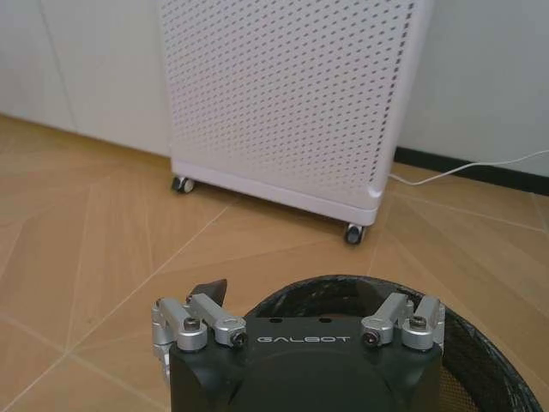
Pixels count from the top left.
Is the trash bin located at (480, 361) in excess of 7.5 inches from the lens?
a: No
b: Yes
=> b
For this image, determine the depth of the point at (115, 169).
a: 10.1 inches
b: 20.3 inches
c: 40.9 inches
d: 5.0 inches
=> c
Depth ordering question: the point at (141, 110) in front of the point at (466, 271) relative to the camera?
a: No
b: Yes
=> a
From the camera, how far is the point at (37, 71)?
a: 62.5 inches
b: 39.9 inches
=> b
Estimate depth: the point at (55, 155).
a: 158.1 inches
b: 82.6 inches
c: 302.3 inches
d: 43.2 inches
=> d
how far is the trash bin located at (480, 361) from the point at (12, 208) in real life
a: 61.9 inches
b: 40.1 inches
c: 95.6 inches
=> b
how far is the point at (466, 271) from the point at (37, 71) in real life
a: 51.2 inches
b: 24.4 inches
=> a
